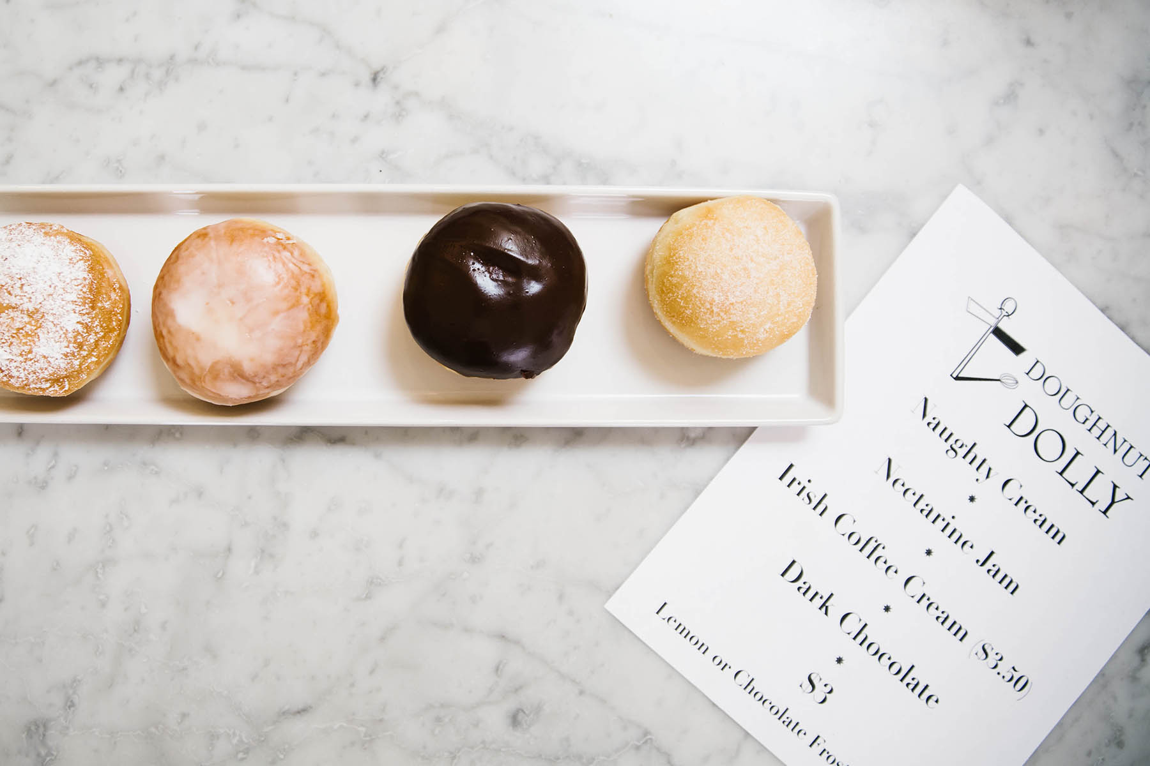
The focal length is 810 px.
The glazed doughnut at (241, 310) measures 0.09 m across.
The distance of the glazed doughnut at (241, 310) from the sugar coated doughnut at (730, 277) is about 0.23 m.
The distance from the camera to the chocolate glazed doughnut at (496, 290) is 0.37 m.
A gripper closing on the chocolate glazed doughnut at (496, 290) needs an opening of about 0.09 m.
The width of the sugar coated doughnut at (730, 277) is 0.08 m.
